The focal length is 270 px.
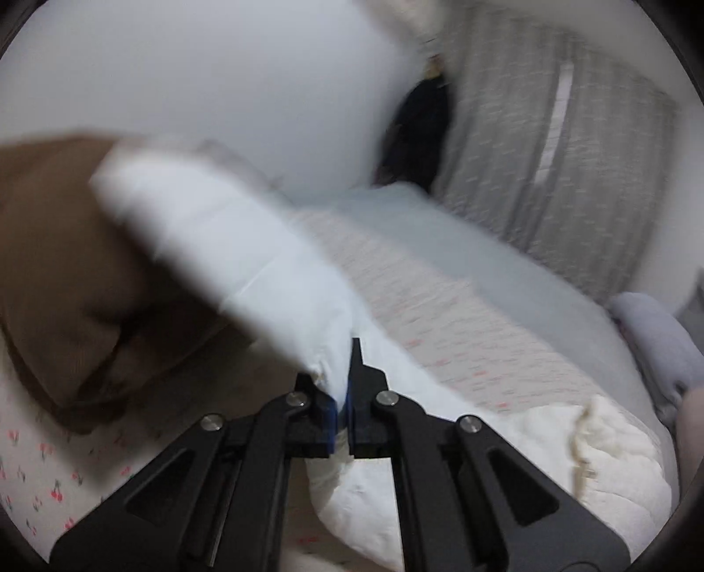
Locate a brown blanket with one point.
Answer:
[67, 263]

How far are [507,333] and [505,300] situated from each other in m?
0.191

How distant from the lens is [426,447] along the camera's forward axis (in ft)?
0.198

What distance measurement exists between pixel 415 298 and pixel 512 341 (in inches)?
8.85

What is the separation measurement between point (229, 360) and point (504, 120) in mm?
2122

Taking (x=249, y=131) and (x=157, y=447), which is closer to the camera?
(x=157, y=447)

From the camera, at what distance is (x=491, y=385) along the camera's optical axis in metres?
0.331

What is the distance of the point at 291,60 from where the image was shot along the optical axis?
2.868ft

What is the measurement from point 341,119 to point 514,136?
1.253 m

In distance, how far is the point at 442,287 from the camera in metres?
0.551

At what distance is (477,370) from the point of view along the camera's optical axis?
353mm

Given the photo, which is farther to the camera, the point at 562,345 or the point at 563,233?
the point at 563,233

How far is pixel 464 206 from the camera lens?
73.30 inches

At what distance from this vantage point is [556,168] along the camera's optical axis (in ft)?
4.513

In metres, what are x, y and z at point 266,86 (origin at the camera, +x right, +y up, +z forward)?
(-0.321, 0.843, 0.886)

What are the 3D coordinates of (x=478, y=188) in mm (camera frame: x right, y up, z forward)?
(1025, 728, 1757)

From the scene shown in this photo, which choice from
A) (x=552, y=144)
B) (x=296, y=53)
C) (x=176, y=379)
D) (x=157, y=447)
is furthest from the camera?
(x=552, y=144)

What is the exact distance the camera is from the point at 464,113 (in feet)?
5.034
